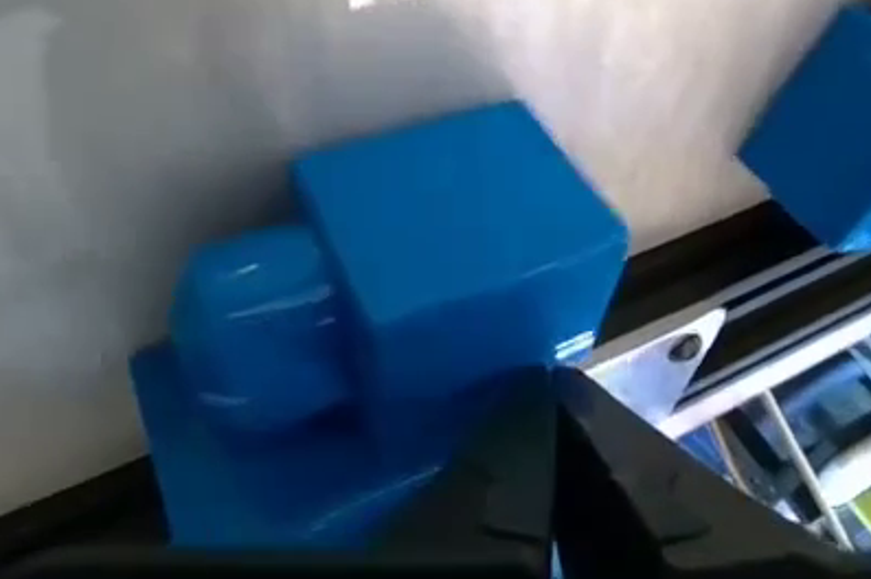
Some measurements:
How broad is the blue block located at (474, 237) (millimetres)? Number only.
38
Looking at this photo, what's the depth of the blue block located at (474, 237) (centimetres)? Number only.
9.3
